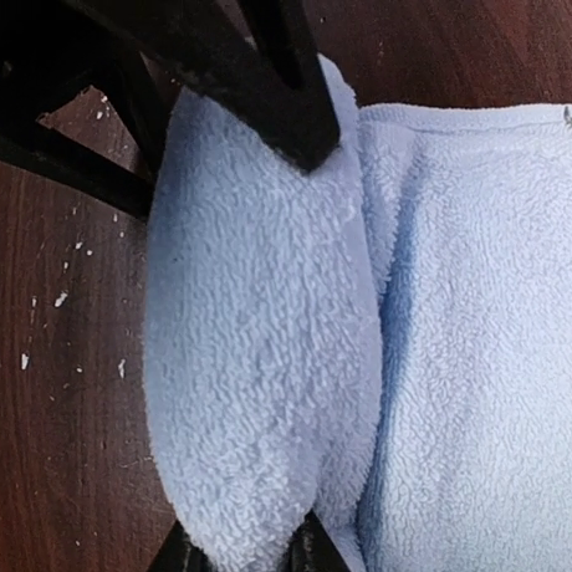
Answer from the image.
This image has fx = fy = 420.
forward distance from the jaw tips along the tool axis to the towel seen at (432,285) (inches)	1.1
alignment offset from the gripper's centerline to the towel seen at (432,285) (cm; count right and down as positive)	[+4.6, -5.0]
